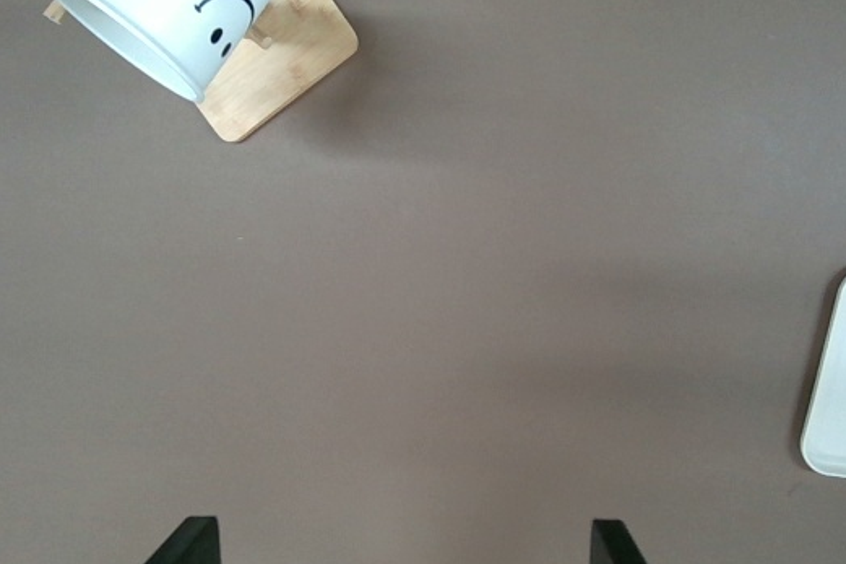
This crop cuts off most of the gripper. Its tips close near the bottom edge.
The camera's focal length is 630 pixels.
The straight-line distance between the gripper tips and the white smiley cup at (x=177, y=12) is 290 millimeters.
